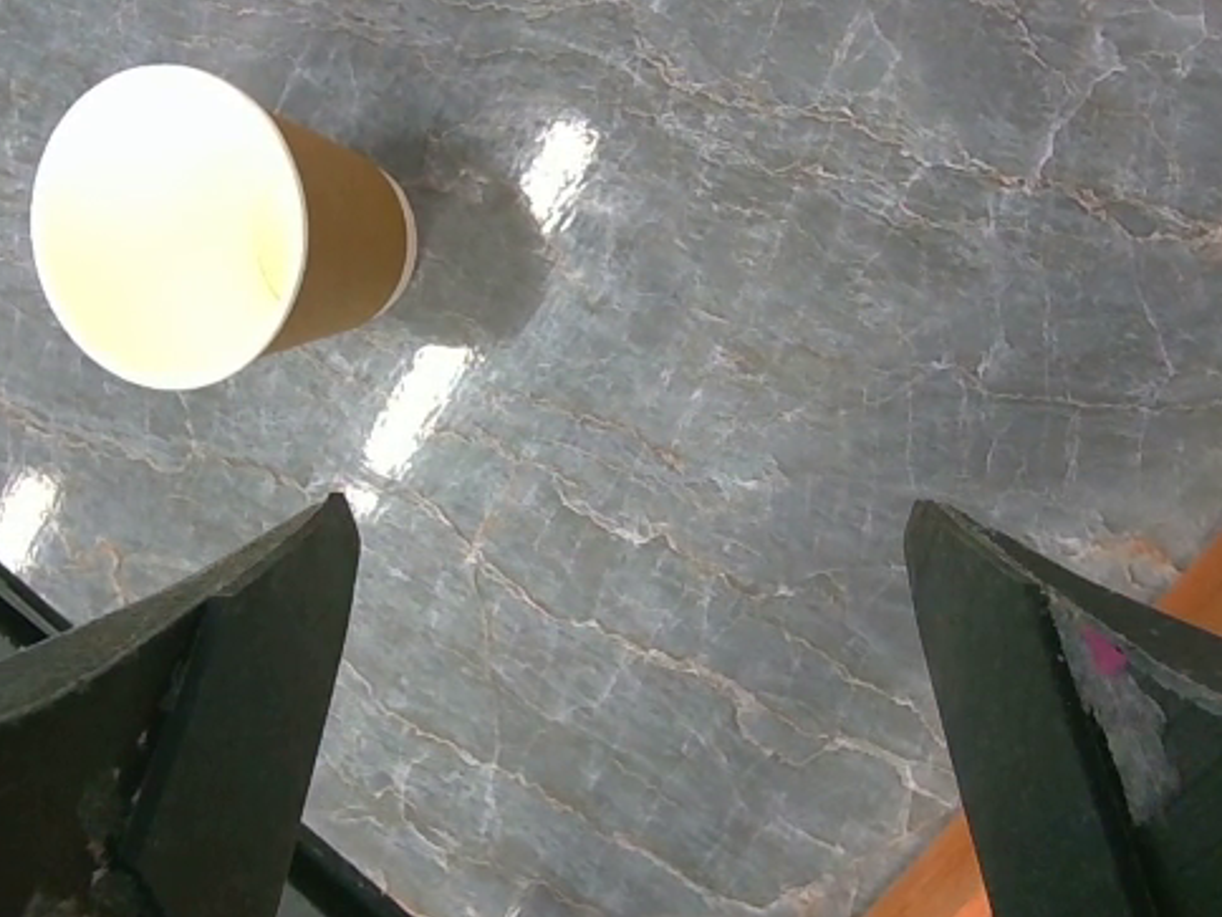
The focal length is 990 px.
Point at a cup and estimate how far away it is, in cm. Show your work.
Location: (205, 233)
Opposite edges: (135, 382), (277, 120)
Apparent span = √((277 - 135)² + (382 - 120)²) = 298 px
Physical span ≈ 8.5 cm
Depth = focal length × physical span / apparent span = 990 × 8.5 / 298 = 28.2 cm
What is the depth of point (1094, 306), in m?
0.299
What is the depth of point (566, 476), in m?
0.347
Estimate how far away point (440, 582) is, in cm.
36.3
